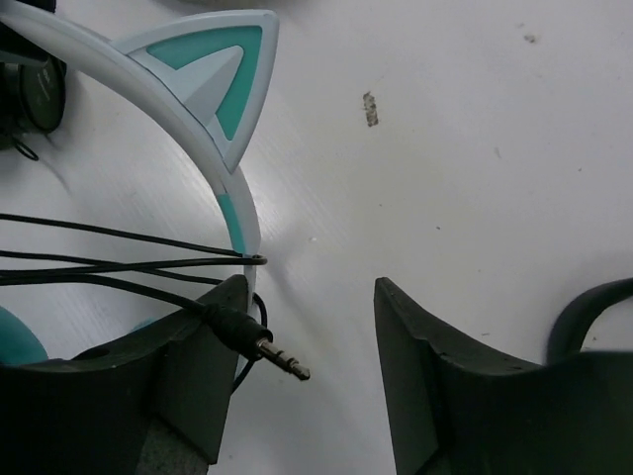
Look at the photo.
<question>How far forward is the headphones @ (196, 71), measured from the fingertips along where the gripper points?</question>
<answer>3.7 centimetres</answer>
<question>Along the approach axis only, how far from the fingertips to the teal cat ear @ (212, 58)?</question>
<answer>4.0 centimetres</answer>
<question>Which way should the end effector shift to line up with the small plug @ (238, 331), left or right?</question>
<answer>left</answer>
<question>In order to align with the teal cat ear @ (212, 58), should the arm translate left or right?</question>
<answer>left</answer>
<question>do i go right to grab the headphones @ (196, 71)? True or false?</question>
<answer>false</answer>
